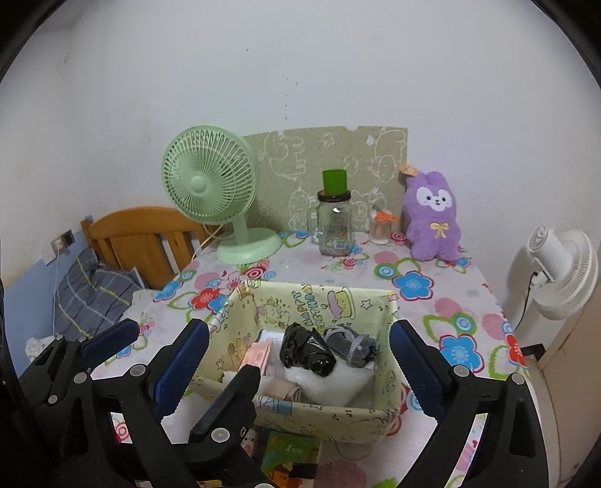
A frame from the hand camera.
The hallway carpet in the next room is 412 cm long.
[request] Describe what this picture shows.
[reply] A robot gripper is in front of a cartoon-print fabric basket holding soft items and black bundles, on a flowery tablecloth with a green fan, a glass jar and a purple plush toy behind it.
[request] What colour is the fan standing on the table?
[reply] Light green
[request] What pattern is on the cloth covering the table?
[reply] Colourful flowers
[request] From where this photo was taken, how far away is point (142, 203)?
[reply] 73.8cm.
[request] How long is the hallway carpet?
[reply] The hallway carpet is 412 cm long.
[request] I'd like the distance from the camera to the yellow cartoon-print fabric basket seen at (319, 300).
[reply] 28.0cm.
